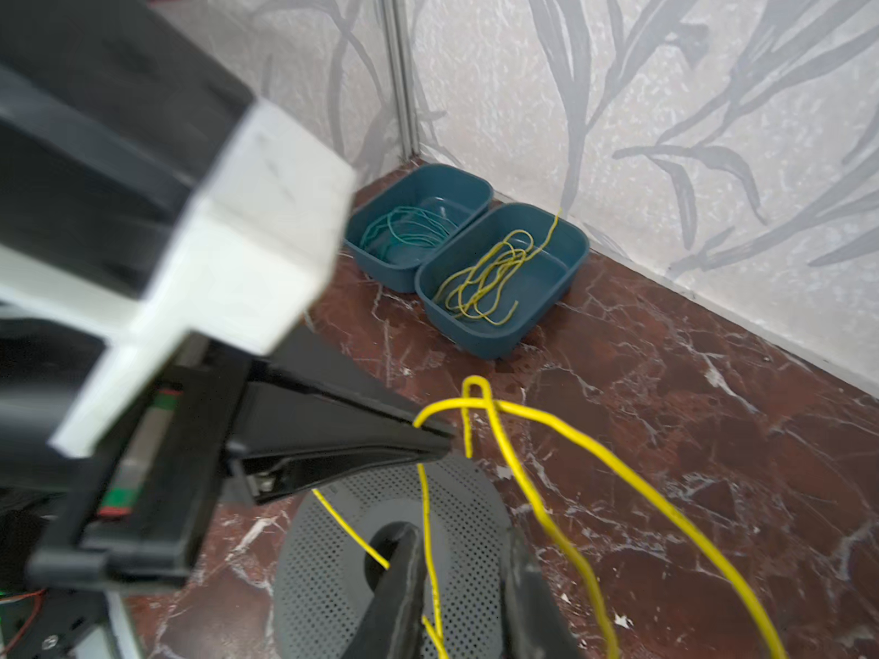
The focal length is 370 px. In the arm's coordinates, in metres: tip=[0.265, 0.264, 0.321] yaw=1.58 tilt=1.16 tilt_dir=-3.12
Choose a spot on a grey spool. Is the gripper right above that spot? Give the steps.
Grey spool: at (323, 593)
Where the gripper would land: (468, 622)
Offset right in the picture: about -0.115 m
Offset up in the picture: about 0.019 m
Picture right, in the arm's axes = (cos(yaw), sin(yaw)) = (cos(1.58), sin(1.58)) = (-0.009, 1.000)
Picture up, in the arm's axes = (-sin(yaw), cos(yaw)) = (-1.000, -0.009)
Move = offset right * picture right + offset up * picture up = -0.115 * (-0.009, 1.000) + 0.019 * (-1.000, -0.009) = (-0.018, -0.115) m
Target = tip + move = (0.265, 0.264) + (-0.018, -0.115) = (0.247, 0.149) m
Length of the move = sqrt((-0.018)^2 + (-0.115)^2) = 0.116 m
Lined up (within 0.02 m)? 0.116 >= 0.02, so no
